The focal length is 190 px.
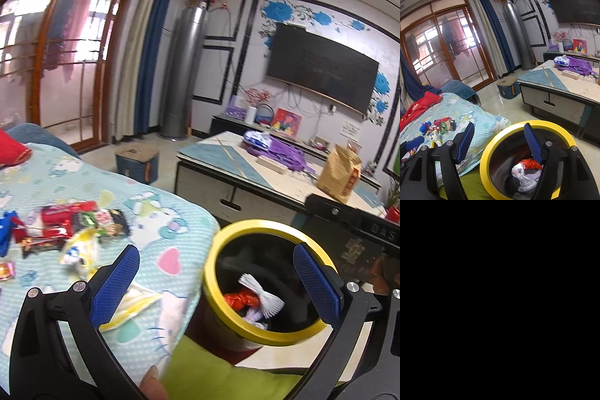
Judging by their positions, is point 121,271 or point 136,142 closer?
point 121,271

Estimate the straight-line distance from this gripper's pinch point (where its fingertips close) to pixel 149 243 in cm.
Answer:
12.8

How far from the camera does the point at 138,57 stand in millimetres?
1469

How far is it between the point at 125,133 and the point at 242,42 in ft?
5.872

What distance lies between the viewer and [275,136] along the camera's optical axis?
5.531 feet

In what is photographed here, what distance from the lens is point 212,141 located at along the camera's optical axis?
113.1 cm

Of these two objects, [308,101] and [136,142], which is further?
[136,142]

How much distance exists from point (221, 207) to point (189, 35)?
2103 millimetres

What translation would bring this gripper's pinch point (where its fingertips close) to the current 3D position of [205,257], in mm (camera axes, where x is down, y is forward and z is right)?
(48, 126, -2)

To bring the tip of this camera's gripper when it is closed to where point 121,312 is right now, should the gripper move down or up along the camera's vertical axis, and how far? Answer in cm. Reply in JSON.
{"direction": "down", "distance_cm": 6.6}

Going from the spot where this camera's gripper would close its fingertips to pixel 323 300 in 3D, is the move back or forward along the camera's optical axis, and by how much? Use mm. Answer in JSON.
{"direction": "back", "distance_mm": 65}

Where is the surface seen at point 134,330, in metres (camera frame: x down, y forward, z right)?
(0.122, 0.140, -0.064)

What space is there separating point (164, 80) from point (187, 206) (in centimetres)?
239.1

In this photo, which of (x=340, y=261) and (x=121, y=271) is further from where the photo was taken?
(x=340, y=261)

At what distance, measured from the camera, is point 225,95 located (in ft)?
6.987

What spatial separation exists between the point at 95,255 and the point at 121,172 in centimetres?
125.6

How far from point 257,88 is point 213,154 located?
61.24 inches

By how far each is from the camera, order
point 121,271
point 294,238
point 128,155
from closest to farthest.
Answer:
1. point 121,271
2. point 294,238
3. point 128,155

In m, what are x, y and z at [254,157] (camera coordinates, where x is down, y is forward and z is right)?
(-0.239, 1.012, 0.302)

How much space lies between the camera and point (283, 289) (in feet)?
1.376

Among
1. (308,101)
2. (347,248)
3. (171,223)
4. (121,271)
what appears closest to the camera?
(121,271)

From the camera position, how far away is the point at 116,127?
1847 millimetres

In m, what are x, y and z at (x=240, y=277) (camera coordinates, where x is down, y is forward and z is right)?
(0.208, 0.466, 0.105)

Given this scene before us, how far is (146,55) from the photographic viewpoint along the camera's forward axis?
152.9 cm

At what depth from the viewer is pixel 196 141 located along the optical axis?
7.901 feet

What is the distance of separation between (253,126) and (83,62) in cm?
193.2

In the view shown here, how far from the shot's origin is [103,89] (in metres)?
1.634
